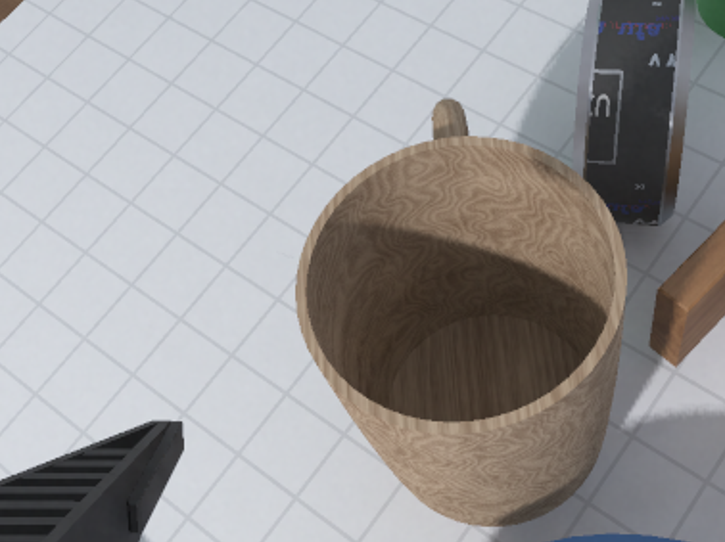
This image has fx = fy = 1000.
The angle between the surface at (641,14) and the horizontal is 8°.
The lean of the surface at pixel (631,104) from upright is 55°.
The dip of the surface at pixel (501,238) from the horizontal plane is 89°.
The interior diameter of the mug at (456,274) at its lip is 0.08 m.
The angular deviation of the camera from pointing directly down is 30°.
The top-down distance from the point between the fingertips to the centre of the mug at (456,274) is 0.07 m.
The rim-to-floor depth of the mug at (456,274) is 0.11 m.
